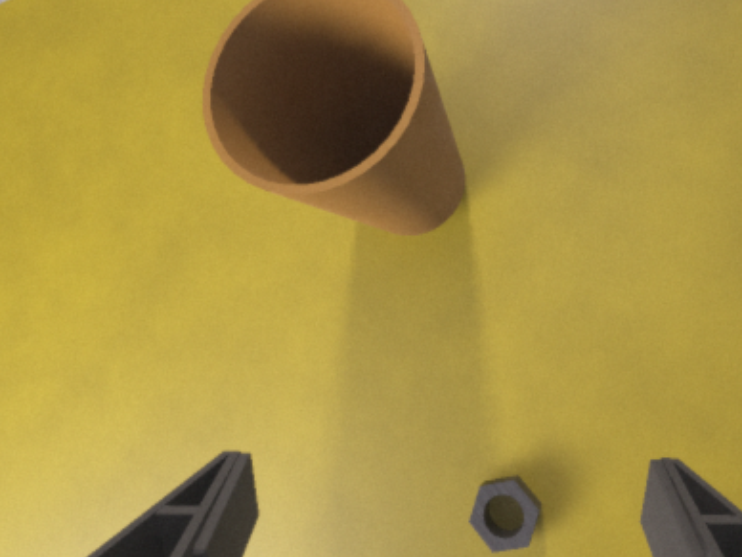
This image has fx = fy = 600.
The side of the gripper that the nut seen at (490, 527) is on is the right.
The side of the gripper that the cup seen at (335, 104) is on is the left.
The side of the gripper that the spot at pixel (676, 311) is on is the right.
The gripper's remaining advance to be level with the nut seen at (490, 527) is 0.10 m.
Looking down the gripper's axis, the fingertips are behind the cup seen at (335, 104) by 0.17 m.
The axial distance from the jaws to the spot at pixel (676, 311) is 0.14 m.
